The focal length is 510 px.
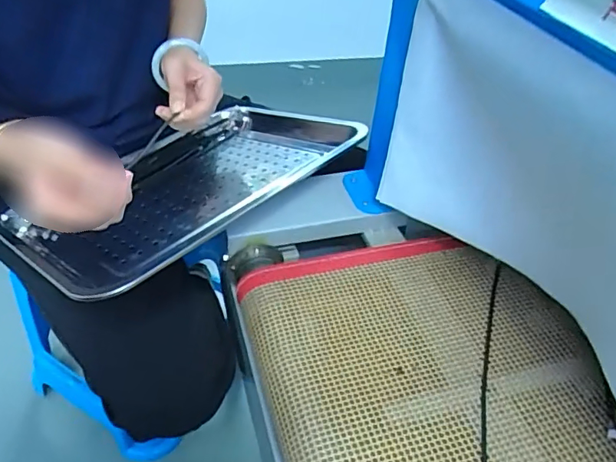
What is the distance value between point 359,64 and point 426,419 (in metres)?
1.73

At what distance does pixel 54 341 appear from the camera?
1008 millimetres

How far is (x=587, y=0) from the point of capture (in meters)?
0.30

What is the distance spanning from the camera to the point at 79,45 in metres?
0.58

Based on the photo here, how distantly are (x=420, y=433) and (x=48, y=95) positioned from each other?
0.57m

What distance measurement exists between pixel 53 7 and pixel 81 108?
13.3cm

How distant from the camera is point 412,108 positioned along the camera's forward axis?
1.716 feet

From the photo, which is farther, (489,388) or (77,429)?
(77,429)

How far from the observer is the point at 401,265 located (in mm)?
545

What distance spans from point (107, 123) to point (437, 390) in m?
0.51

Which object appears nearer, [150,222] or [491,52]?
[491,52]

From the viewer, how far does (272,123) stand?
28.67 inches

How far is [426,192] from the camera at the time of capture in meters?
0.55

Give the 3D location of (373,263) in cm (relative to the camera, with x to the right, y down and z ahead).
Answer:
(6.9, 3.4, 54.3)

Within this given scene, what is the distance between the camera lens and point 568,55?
1.063 ft

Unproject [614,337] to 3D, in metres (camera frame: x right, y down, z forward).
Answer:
(0.216, 0.075, 0.371)

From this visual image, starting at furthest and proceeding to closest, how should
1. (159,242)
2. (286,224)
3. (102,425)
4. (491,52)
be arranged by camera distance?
(102,425) → (286,224) → (159,242) → (491,52)

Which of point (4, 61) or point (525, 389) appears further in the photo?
point (4, 61)

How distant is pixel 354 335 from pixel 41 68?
468mm

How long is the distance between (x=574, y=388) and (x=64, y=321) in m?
0.53

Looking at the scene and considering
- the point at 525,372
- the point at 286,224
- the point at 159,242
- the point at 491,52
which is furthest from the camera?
the point at 286,224

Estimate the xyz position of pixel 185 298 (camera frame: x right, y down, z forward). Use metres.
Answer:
(-0.151, 0.084, 0.622)

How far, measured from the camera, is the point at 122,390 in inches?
22.14
